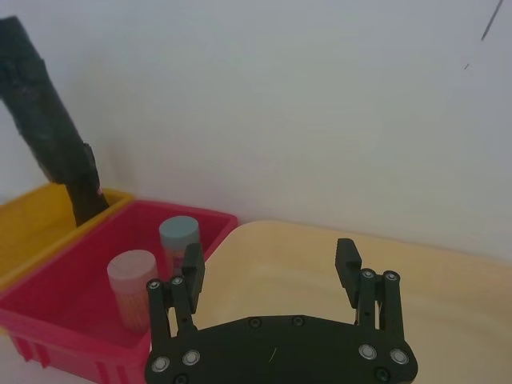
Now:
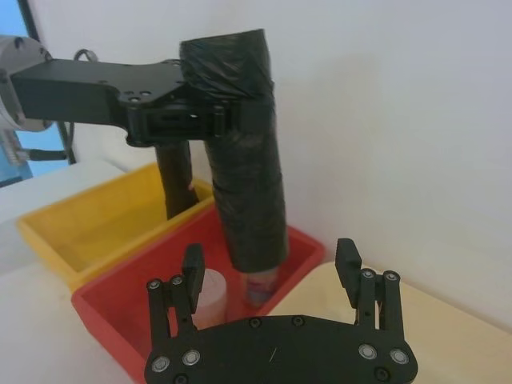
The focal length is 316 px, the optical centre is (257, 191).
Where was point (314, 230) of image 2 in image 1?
[225, 206]
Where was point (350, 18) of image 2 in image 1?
[223, 17]
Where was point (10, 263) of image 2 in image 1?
out of view
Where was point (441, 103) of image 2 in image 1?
[299, 74]
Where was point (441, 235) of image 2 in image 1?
[322, 179]
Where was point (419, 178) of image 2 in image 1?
[297, 136]
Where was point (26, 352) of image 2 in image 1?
out of view
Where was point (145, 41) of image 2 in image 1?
hidden
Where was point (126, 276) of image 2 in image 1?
[44, 282]
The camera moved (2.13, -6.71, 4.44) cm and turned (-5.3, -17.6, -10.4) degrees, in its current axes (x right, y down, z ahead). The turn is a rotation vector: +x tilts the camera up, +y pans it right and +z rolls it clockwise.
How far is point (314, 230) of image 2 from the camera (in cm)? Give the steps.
Same point in image 1: (225, 206)
Lens distortion: small
With the camera's turn undone = (225, 206) rotated by (5.3, 17.6, 10.4) degrees = (323, 180)
Disparity in y = 180 − 230 = -50 px
Pixels from centre = 180 − 191 = -11 px
Depth = (focal length × move down − pixels from centre × move ahead) ÷ disparity = (316 × (-6.71) − (-11) × 4.44) ÷ (-50) = (-2120.36 − (-48.84)) ÷ (-50) = -2071.52 ÷ (-50) = 41.4 cm
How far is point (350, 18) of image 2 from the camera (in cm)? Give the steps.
Same point in image 1: (223, 17)
Lens distortion: small
With the camera's turn undone = (223, 17) rotated by (5.3, 17.6, 10.4) degrees = (360, -24)
Disparity in y = -24 − 18 = -42 px
Pixels from centre = -24 − 191 = -215 px
Depth = (focal length × move down − pixels from centre × move ahead) ÷ disparity = (316 × (-6.71) − (-215) × 4.44) ÷ (-42) = (-2120.36 − (-954.6)) ÷ (-42) = -1165.76 ÷ (-42) = 27.8 cm
